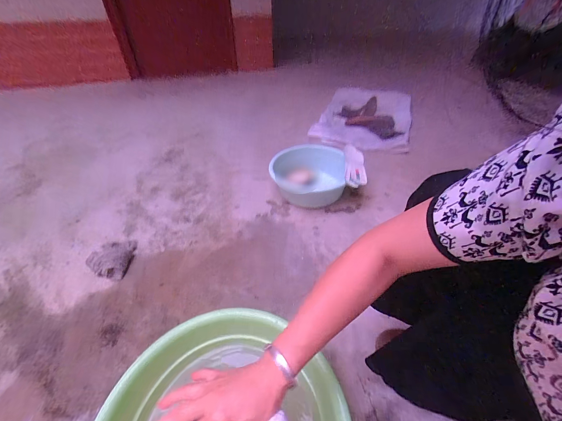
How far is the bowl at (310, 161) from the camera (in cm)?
100.0
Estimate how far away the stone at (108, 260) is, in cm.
73.9
